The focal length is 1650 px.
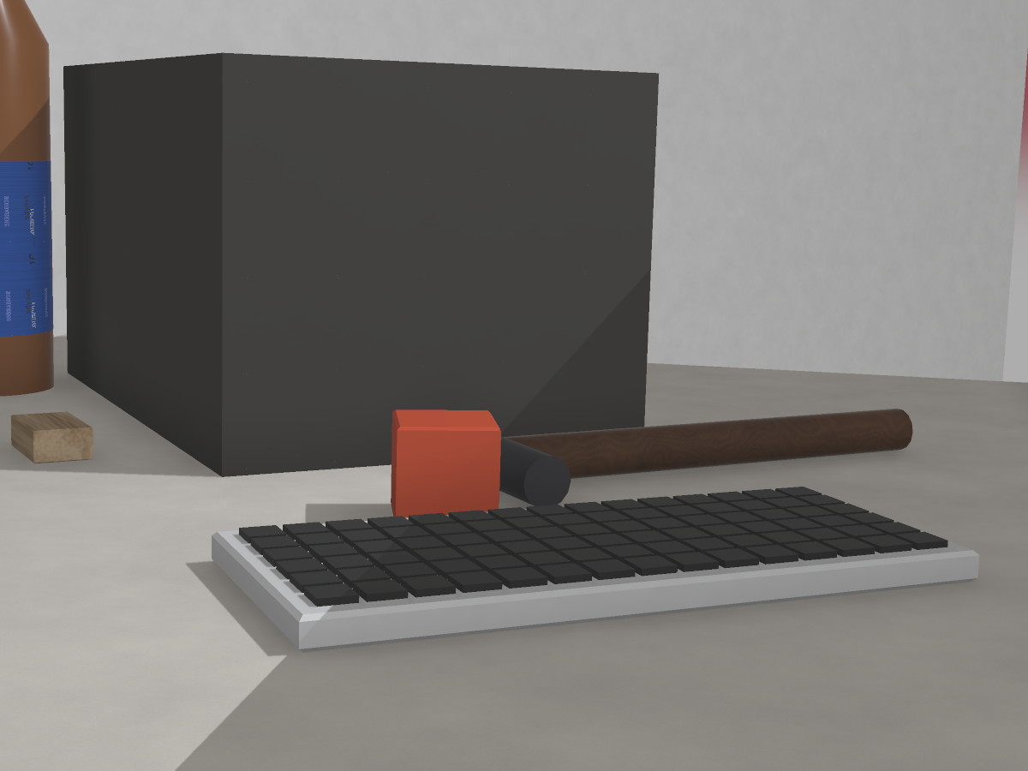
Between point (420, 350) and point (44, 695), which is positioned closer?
point (44, 695)

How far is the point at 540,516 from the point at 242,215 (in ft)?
0.798

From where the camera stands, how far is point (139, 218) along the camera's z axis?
100.3 cm

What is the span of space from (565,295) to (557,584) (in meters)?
0.340

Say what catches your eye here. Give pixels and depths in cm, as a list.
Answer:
- block [51,437]: 89.5 cm
- keyboard [572,564]: 65.5 cm

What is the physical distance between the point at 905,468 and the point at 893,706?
41.3 cm

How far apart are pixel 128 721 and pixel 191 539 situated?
0.753 ft

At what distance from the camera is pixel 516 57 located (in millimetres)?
4592

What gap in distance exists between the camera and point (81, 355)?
1163 millimetres

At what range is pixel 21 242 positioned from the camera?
109.5 centimetres

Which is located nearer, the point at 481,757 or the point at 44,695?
the point at 481,757

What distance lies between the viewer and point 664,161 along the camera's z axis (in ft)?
16.264

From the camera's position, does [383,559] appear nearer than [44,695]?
No

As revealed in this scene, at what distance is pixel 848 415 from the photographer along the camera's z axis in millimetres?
973

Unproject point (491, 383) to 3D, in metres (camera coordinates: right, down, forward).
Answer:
(-0.013, -0.001, 0.938)

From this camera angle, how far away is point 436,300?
915mm

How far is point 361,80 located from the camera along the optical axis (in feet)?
2.872

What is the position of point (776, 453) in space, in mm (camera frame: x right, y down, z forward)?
(150, 39, 944)
